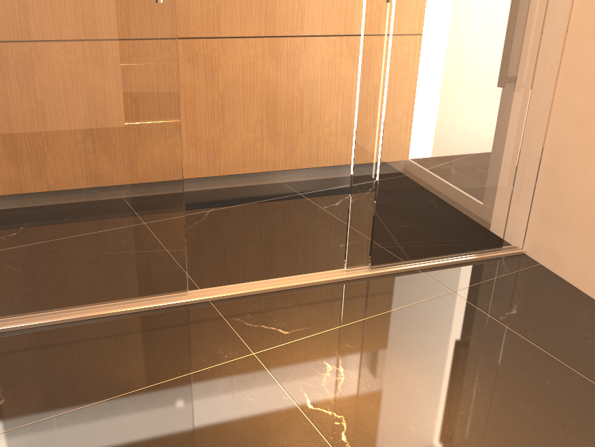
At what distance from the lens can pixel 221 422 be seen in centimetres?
193

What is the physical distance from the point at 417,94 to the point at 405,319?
0.94 meters

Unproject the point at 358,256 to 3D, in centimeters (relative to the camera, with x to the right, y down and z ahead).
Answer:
(28, 15, 282)

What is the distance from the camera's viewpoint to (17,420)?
1899 millimetres

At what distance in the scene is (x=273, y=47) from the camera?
3.52 metres

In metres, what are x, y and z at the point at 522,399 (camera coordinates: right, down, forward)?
(0.77, 0.60, 2.10)

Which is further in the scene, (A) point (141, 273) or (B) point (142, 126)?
(A) point (141, 273)

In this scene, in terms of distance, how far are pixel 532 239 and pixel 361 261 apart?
0.91 metres

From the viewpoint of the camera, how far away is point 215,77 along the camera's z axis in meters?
3.47

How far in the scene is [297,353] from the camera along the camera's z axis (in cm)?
228

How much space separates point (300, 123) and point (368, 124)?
4.15 feet

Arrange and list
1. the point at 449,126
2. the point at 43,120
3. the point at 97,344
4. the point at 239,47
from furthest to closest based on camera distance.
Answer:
the point at 239,47 > the point at 449,126 > the point at 97,344 > the point at 43,120

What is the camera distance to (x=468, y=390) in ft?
6.96

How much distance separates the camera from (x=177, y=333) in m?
2.36

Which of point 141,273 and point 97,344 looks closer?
point 97,344

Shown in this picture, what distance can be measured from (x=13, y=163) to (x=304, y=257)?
1415 millimetres

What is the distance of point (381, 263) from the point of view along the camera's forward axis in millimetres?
2844

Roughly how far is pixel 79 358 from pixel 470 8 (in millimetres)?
2058

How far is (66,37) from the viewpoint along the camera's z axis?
6.65 ft

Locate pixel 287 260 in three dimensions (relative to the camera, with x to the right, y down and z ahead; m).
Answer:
(-0.05, 0.18, 2.96)

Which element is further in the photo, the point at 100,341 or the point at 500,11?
the point at 500,11

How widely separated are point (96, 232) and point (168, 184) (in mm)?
340

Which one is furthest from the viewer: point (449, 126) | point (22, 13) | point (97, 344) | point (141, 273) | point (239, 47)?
point (239, 47)
